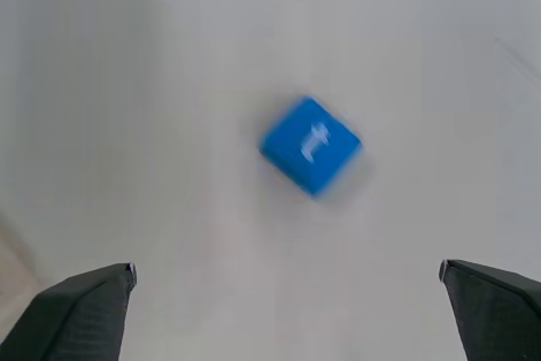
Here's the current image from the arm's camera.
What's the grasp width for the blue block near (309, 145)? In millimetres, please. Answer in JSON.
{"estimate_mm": 31}
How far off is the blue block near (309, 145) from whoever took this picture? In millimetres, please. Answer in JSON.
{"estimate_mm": 179}
